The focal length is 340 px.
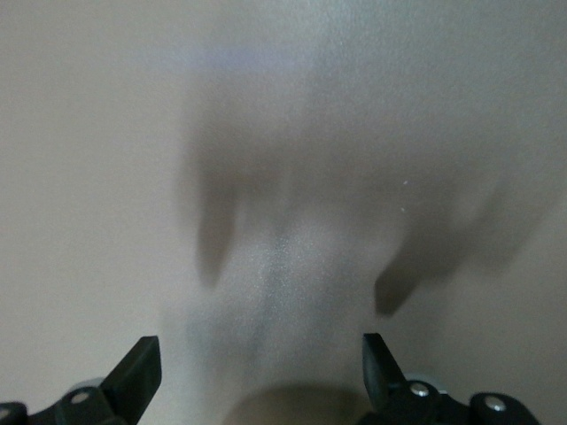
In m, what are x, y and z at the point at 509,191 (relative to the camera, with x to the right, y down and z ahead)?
(0.091, -0.009, 0.137)

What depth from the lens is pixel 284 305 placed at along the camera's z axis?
17.1 cm

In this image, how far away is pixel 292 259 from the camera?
0.163 metres

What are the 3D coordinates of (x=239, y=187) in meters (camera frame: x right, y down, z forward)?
(-0.021, -0.012, 0.156)

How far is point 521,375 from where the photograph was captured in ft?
0.527

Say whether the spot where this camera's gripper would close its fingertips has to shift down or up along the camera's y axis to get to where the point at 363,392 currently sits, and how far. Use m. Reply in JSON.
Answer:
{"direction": "down", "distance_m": 0.034}

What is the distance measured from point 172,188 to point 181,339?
0.086 metres

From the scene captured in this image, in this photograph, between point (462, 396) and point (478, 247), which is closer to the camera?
point (478, 247)

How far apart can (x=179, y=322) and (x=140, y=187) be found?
7.6cm

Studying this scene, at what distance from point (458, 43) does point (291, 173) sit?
0.080 meters

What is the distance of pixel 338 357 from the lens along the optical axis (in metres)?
0.175

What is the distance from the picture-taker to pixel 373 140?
0.460 feet

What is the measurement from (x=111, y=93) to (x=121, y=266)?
0.087 meters

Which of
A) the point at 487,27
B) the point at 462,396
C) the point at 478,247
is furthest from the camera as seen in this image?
the point at 462,396

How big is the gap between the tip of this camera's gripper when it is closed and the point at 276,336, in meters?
0.015

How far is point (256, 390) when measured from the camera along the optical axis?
0.623 ft

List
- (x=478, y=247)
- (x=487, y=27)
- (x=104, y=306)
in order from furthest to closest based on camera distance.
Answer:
1. (x=104, y=306)
2. (x=478, y=247)
3. (x=487, y=27)

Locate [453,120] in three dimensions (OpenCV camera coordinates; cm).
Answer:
(6.5, -3.6, 13.3)

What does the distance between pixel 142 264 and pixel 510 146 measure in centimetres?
17.7

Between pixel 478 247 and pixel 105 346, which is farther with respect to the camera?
pixel 105 346

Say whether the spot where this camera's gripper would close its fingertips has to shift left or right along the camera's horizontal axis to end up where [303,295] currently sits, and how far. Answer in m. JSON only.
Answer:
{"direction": "right", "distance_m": 0.019}

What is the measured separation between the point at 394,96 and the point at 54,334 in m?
0.228

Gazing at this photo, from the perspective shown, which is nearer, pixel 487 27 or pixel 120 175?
pixel 487 27

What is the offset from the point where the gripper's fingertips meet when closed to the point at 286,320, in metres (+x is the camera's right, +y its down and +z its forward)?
(0.011, -0.006, 0.010)

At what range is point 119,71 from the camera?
150 millimetres

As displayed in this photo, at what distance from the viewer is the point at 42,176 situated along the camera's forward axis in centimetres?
17.3

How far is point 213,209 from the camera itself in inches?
6.36
